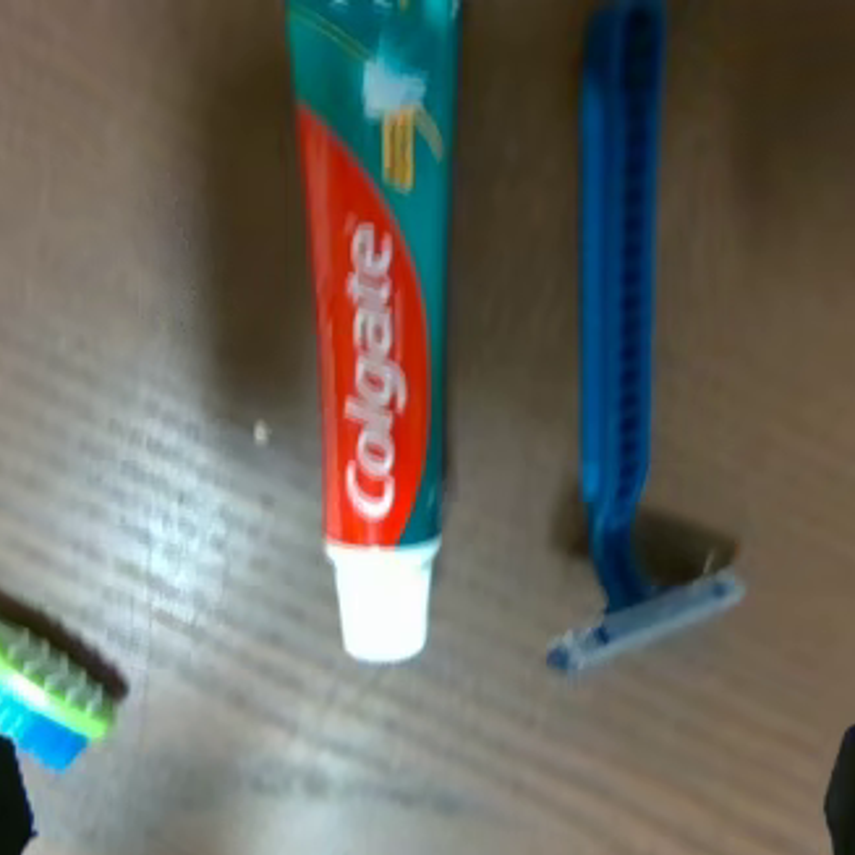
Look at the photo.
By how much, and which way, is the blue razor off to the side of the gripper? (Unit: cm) Right: 4.5cm.
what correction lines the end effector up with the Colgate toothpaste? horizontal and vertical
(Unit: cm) Left: 0.5cm / up: 7.4cm.
